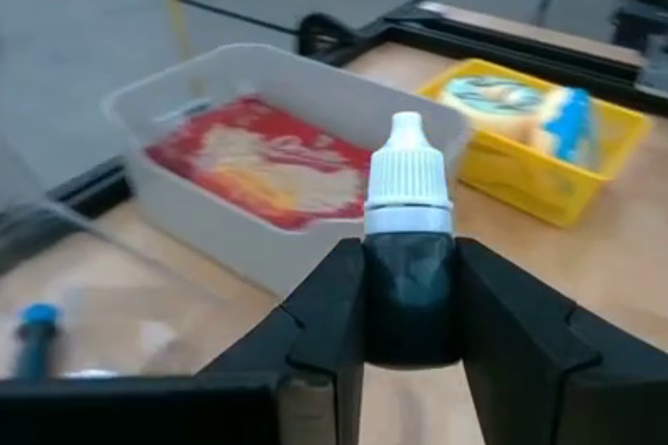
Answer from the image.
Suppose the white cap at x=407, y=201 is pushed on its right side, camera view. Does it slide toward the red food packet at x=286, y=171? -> Yes.
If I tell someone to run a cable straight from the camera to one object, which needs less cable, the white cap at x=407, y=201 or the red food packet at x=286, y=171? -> The white cap.
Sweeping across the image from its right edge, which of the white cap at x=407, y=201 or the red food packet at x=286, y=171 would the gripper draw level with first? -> The white cap.
